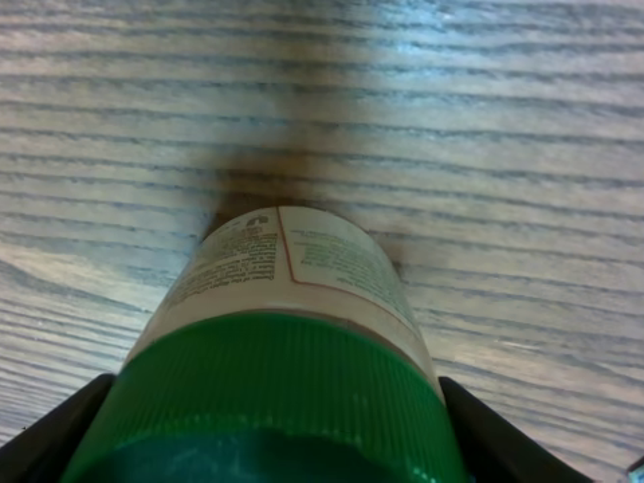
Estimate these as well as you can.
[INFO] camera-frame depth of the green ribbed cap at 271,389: 6.1 cm.
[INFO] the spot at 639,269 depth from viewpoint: 13.7 cm.
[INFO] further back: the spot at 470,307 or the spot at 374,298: The spot at 470,307.
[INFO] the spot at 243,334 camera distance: 7.0 cm.
